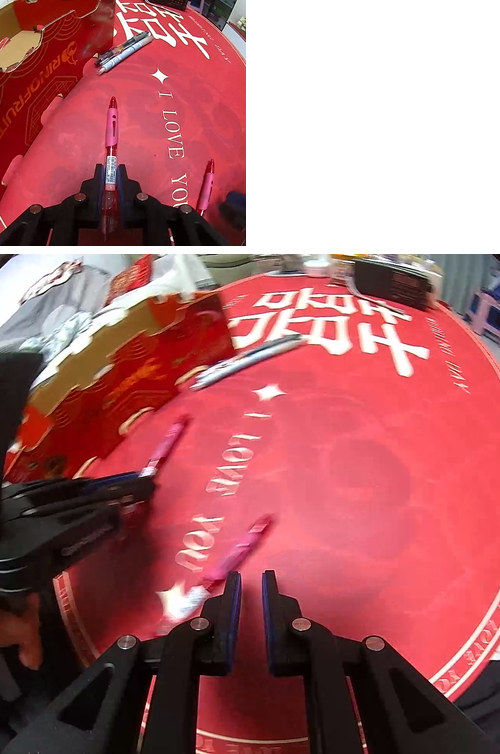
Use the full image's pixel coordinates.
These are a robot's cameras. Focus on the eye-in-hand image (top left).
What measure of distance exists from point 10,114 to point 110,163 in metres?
0.09

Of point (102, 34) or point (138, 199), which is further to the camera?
point (102, 34)

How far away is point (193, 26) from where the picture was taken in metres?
0.31

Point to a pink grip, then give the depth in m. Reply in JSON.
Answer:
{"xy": [112, 137], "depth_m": 0.134}

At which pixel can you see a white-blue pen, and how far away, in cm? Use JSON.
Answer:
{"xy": [125, 54], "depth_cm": 18.8}

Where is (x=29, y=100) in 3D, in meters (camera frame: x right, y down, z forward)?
(-0.075, -0.020, 0.098)

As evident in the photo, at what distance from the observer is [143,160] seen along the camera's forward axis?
0.13m

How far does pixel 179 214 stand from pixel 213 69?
25.7 cm

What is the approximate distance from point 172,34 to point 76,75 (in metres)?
0.23

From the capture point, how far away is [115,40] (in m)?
0.21

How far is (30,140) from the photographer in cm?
12.1

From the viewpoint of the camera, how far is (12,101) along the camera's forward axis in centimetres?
8.0

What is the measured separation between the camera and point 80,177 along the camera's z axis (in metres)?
0.12

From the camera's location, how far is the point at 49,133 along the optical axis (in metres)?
0.13

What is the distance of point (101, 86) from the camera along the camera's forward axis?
0.542 feet

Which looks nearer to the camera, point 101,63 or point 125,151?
point 125,151

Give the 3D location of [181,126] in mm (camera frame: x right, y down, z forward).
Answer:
(66, 3, 155)

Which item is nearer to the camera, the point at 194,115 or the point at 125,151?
the point at 125,151

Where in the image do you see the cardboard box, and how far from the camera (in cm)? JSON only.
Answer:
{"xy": [22, 66], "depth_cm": 7.6}

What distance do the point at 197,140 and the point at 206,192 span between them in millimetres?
59
